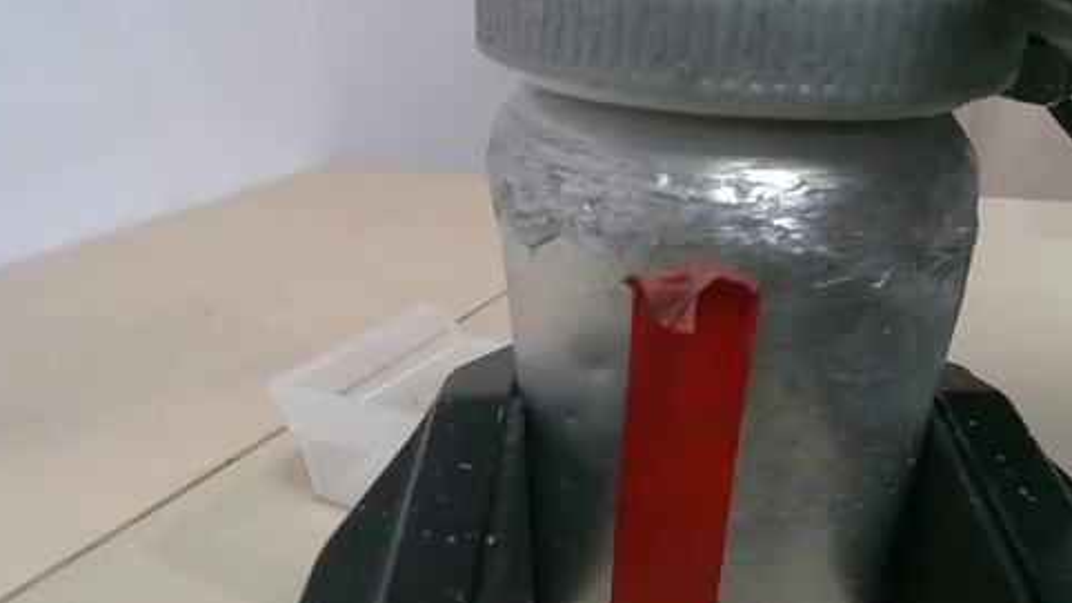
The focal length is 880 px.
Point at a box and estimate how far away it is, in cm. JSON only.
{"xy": [363, 406], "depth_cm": 28.2}
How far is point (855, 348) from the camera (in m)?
0.07
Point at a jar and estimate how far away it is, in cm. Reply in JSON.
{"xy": [792, 339], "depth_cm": 6.4}
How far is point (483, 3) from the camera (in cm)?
6.9
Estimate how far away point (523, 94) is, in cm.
7.1
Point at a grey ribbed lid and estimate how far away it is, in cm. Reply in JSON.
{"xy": [746, 5], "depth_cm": 5.7}
